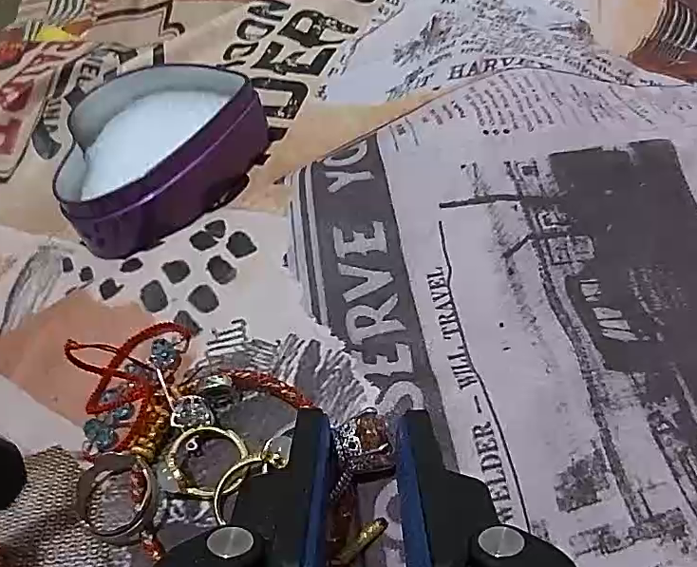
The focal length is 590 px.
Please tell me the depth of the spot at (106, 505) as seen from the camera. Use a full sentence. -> The depth of the spot at (106, 505) is 12.4 cm.
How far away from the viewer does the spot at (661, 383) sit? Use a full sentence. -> The spot at (661, 383) appears at a camera distance of 14.1 cm.
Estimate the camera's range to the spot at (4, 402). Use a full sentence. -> By my estimate, the spot at (4, 402) is 14.8 cm from the camera.
